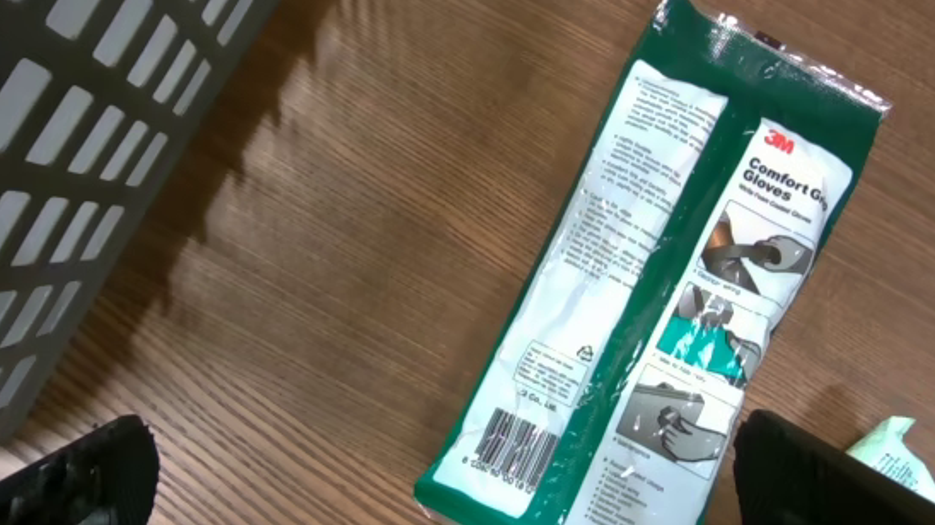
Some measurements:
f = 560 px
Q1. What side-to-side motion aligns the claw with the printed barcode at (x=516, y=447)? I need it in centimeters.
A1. Right: 3.4 centimeters

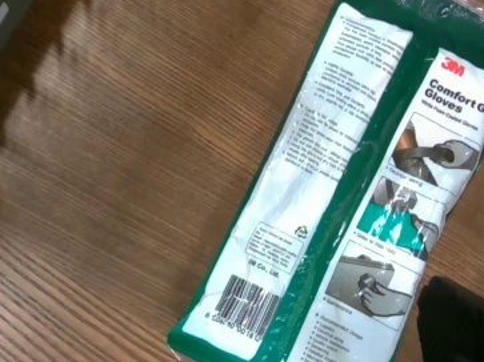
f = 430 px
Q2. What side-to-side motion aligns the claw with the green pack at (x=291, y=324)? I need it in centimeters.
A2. Right: 6.2 centimeters

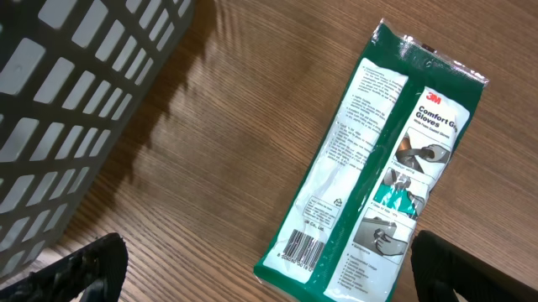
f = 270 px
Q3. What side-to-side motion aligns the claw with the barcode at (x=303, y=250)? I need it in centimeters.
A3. Right: 3.3 centimeters

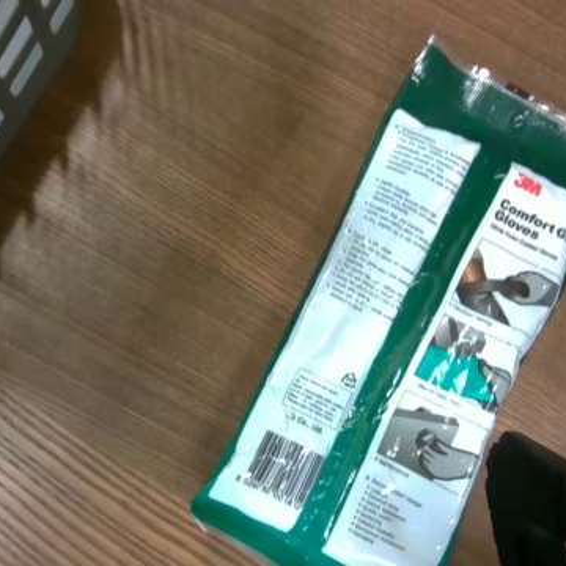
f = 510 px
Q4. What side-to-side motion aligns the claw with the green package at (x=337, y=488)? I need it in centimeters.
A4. Right: 6.1 centimeters

